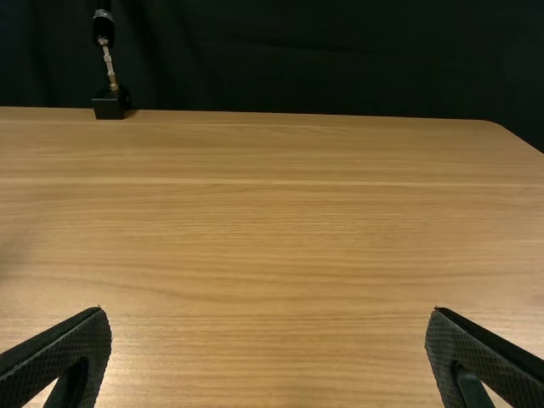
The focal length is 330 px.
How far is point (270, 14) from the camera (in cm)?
60.0
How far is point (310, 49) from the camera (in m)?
0.632
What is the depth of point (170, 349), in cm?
23.6
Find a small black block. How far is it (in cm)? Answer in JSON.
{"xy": [110, 104], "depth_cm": 53.9}
